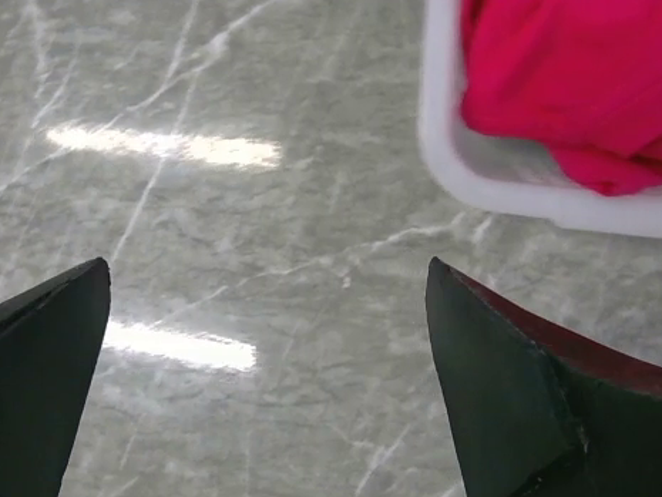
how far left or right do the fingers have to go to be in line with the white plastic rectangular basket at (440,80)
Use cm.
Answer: 7.6 cm to the right
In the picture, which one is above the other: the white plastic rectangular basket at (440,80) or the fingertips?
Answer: the white plastic rectangular basket at (440,80)
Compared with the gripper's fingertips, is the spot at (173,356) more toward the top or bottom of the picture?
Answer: bottom
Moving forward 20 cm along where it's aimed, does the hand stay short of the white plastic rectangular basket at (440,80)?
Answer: no
